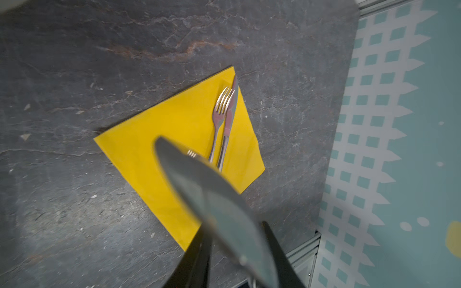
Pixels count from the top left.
Q: Which is closer, the paper napkin at column 139, row 154 or the fork at column 218, row 119, to the gripper fingertips? Answer in a sentence.
A: It's the paper napkin that's closer.
Q: Which side of the fingers is the knife at column 230, row 110 on, and how far over? Answer in a sentence.
A: It's 1 mm left.
Q: Is the knife at column 230, row 110 beyond where the jaws end up after a 300 mm advance along their pointing direction? Yes or no?
A: No.
Q: Find how much the knife at column 230, row 110 is above or below the end effector axis, per the wrist camera. Answer in a sentence.
A: Moving 10 mm up aligns it.
